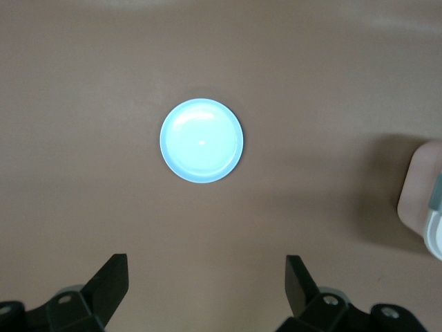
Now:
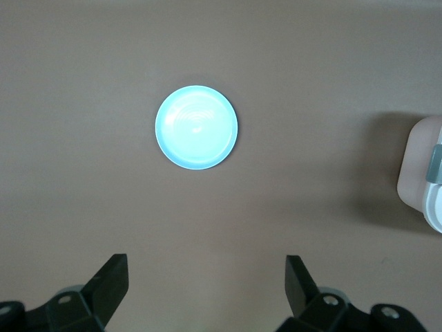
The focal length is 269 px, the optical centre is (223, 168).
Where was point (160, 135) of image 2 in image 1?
[164, 145]
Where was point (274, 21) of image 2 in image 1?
[284, 37]
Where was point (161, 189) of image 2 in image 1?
[163, 200]
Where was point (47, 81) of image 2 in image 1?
[51, 86]
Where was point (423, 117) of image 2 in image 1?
[426, 140]
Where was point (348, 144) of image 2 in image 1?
[351, 164]
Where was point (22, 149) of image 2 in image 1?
[23, 153]
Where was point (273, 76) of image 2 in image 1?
[281, 92]
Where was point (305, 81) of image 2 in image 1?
[312, 99]
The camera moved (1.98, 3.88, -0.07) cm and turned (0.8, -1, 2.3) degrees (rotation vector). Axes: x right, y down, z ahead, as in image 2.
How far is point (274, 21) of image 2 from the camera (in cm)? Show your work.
Match in image 1: (284, 37)
Lens distortion: small
With the camera's turn undone = (284, 37) rotated by (-0.8, 1, -2.3) degrees = (283, 39)
Parallax in y = 39 - 21 = 18 px
Pixels from centre = 39 - 168 = -129 px
Depth = (focal length * move down - pixels from centre * move ahead) / parallax = (269 * 3.88 - (-129) * (-0.07)) / 18 = (1043.72 - 9.03) / 18 = 1034.69 / 18 = 57.5 cm
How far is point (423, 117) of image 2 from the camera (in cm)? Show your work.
Match in image 1: (426, 140)
Lens distortion: small
With the camera's turn undone = (426, 140) rotated by (-0.8, 1, -2.3) degrees = (432, 135)
Parallax in y = 135 - 117 = 18 px
Pixels from centre = 135 - 168 = -33 px
Depth = (focal length * move down - pixels from centre * move ahead) / parallax = (269 * 3.88 - (-33) * (-0.07)) / 18 = (1043.72 - 2.31) / 18 = 1041.41 / 18 = 57.9 cm
